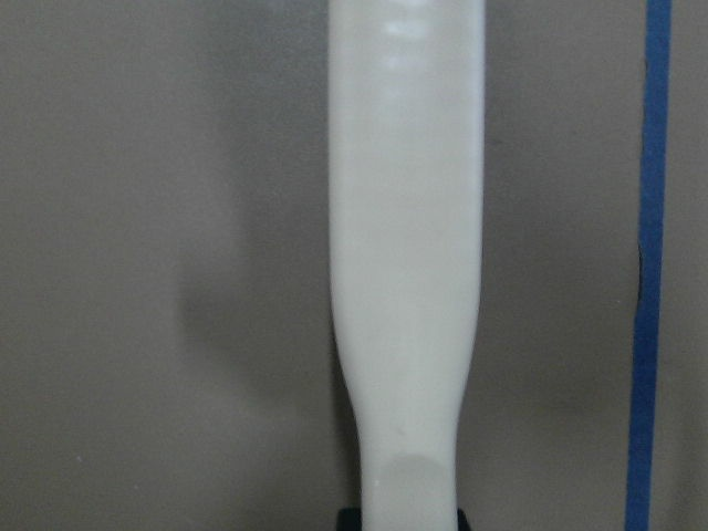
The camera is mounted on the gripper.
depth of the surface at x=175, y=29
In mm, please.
196
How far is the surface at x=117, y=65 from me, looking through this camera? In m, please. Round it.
0.20
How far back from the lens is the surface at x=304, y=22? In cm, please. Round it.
20
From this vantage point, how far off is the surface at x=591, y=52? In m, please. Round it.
0.20
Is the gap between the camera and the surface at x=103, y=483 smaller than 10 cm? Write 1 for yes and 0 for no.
0
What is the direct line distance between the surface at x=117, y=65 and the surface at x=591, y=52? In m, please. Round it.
0.18
